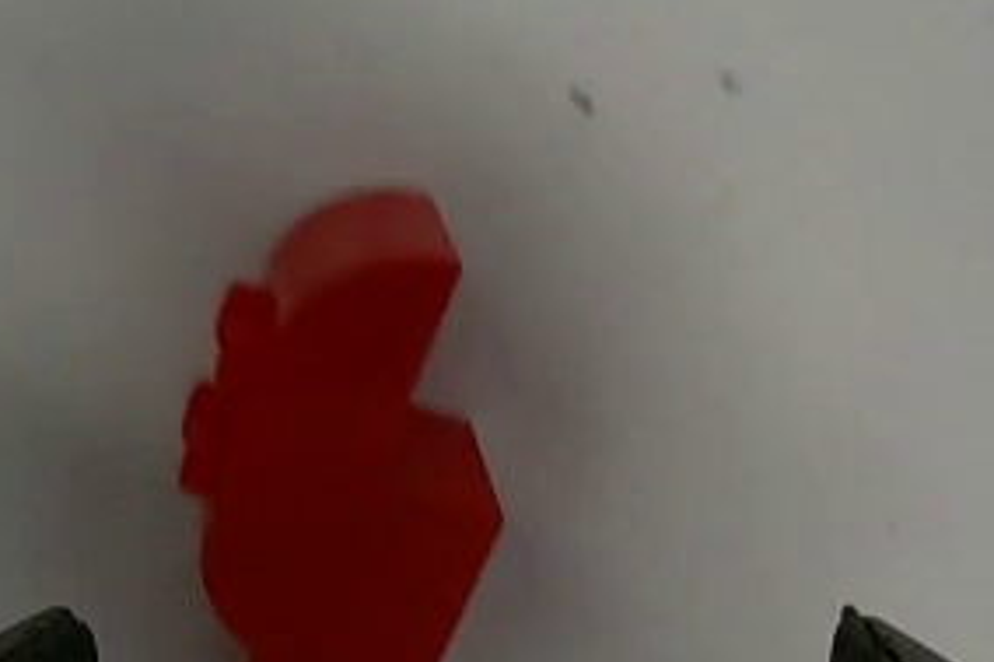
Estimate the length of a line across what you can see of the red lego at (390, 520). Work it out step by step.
Physical span ≈ 4.0 cm
Endpoints: (204, 539), (500, 509)
Span in the image = √((500 - 204)² + (539 - 509)²) = 298 px
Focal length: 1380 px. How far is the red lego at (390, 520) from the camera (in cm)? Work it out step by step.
Depth = focal length · physical span / span in the image = 1380 · 4.0 / 298 = 18.5 cm
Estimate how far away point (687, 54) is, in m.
0.196
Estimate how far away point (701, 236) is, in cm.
21.0
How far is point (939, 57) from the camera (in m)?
0.203
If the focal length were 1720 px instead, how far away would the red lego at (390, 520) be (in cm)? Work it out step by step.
Depth = focal length · physical span / span in the image = 1720 · 4.0 / 298 = 23.1 cm
